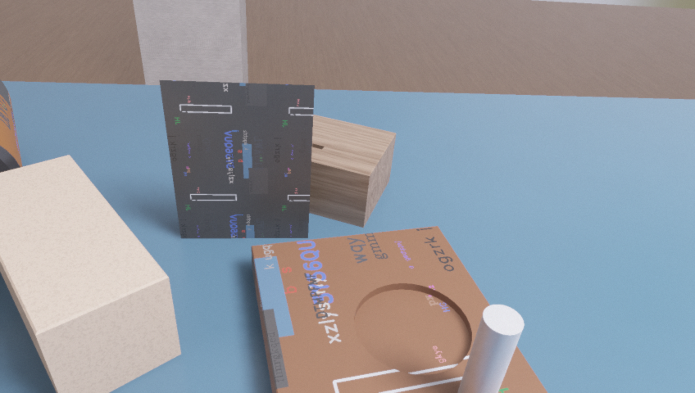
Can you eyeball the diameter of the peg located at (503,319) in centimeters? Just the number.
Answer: 1.4
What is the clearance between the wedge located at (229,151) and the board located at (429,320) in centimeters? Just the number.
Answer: 2.1
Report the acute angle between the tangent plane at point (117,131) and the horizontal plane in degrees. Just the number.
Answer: 0
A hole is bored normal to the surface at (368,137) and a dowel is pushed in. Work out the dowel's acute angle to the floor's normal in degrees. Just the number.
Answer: 0
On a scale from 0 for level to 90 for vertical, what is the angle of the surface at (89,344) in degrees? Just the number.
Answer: 90
